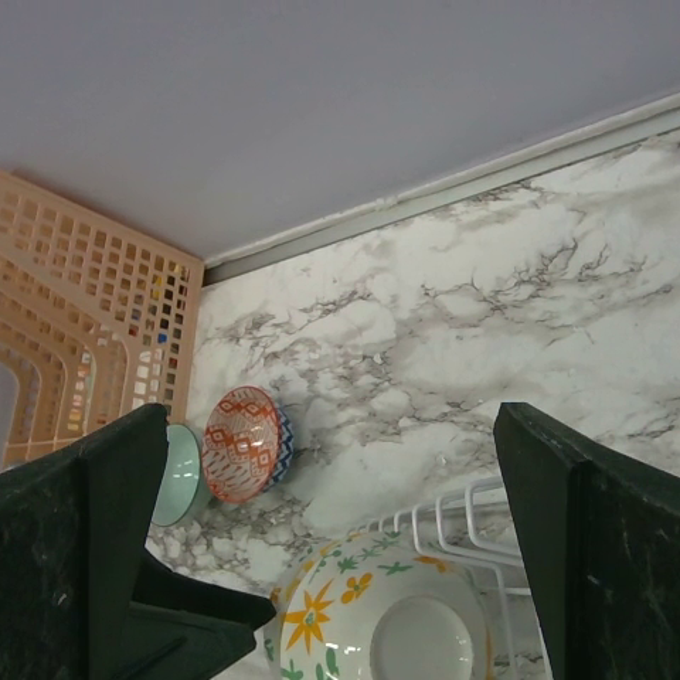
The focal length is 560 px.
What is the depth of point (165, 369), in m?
0.717
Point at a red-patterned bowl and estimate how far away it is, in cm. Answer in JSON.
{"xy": [238, 456], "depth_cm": 60.8}
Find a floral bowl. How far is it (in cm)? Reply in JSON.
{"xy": [377, 609], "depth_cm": 26.4}
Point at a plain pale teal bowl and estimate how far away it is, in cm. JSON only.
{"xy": [182, 492], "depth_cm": 63.8}
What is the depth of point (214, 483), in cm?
57.9
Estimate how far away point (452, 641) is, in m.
0.267
